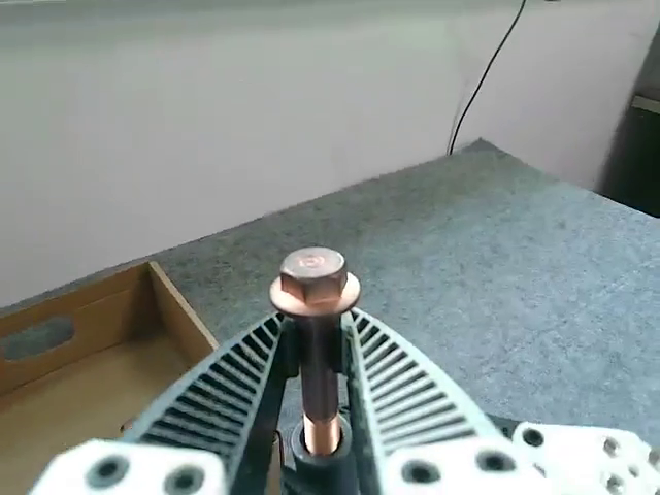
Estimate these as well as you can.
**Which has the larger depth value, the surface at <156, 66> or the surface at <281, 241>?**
The surface at <281, 241>

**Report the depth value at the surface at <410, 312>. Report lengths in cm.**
Roughly 42.2 centimetres

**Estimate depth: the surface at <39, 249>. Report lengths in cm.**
Roughly 41.5 centimetres

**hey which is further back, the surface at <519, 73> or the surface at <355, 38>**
The surface at <519, 73>

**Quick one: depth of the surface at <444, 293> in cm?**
Roughly 44.7 centimetres

